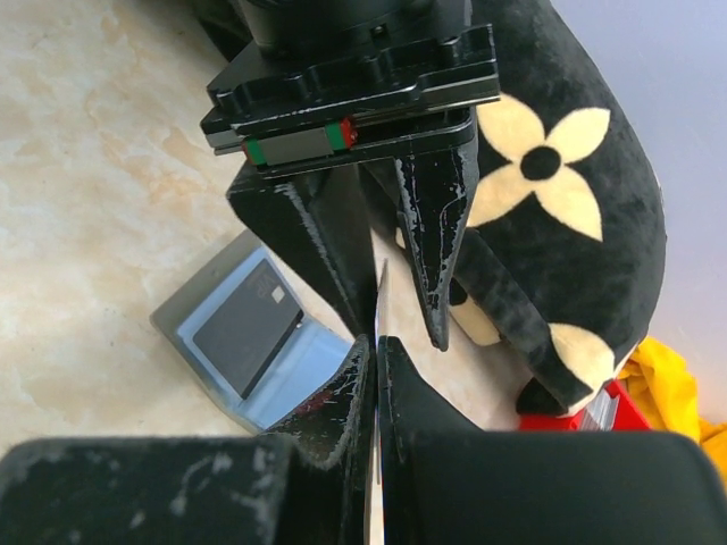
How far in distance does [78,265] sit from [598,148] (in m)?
0.415

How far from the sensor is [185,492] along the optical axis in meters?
0.032

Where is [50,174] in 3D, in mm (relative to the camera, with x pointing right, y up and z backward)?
(-195, 61, -318)

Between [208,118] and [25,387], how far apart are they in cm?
20.3

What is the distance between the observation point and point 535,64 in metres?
0.411

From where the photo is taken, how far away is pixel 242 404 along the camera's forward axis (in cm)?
31.2

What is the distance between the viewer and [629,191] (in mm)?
440

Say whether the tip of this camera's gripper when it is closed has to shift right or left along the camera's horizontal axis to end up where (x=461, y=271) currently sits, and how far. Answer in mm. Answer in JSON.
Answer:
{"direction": "right", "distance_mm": 83}

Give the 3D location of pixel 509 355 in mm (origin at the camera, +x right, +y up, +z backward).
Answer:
(160, -92, -528)

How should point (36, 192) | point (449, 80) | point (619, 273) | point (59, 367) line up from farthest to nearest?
1. point (619, 273)
2. point (36, 192)
3. point (59, 367)
4. point (449, 80)

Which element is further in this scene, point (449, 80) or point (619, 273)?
point (619, 273)

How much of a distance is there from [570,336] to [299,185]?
0.360 metres

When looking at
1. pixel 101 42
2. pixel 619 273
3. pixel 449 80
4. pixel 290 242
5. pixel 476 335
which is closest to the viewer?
pixel 449 80

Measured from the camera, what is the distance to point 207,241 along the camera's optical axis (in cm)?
36.5

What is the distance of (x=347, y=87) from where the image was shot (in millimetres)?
127

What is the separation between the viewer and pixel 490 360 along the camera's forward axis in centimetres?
50.6

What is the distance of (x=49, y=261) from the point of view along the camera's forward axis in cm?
29.4

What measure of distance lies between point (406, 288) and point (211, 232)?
0.634ft

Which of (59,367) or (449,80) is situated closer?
(449,80)

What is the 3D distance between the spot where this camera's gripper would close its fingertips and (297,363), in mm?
213

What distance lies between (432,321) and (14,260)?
0.812 feet

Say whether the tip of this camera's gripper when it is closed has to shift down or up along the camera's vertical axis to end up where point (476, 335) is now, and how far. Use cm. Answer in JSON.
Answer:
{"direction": "down", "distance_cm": 4.2}

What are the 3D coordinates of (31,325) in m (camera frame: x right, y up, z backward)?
(-0.179, -0.029, -0.274)

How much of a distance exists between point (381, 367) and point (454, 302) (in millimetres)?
374

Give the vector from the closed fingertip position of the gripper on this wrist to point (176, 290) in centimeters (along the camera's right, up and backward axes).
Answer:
(-12.9, 1.0, -18.4)

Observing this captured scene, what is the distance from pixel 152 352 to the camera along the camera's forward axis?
30.5cm

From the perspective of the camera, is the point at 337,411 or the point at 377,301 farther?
the point at 377,301
